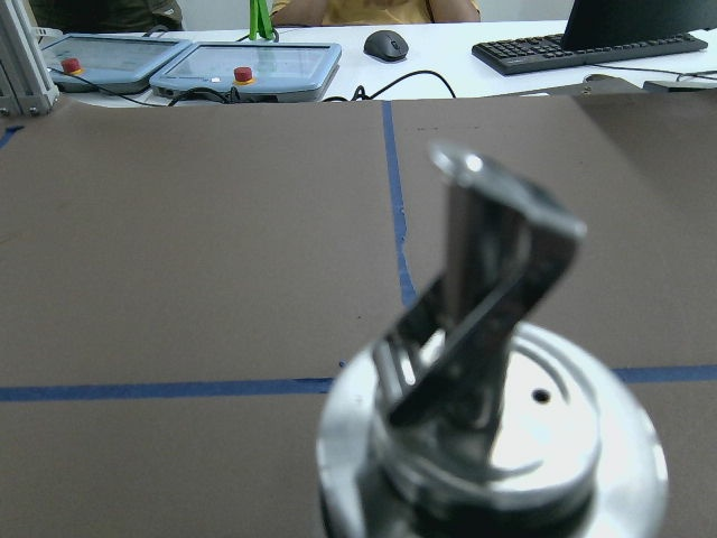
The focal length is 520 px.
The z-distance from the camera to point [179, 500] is 241 mm.
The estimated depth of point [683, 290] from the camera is 344 mm.
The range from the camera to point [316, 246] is 390 mm.
